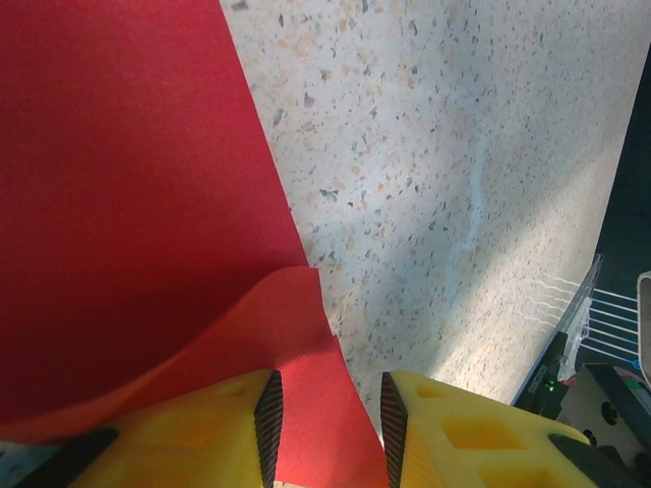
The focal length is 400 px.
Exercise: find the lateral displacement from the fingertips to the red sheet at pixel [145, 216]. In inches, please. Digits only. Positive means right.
-1.2
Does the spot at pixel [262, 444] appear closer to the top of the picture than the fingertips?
no
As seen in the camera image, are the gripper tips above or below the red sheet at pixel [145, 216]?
below
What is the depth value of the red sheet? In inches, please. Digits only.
2.5
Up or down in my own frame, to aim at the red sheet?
up
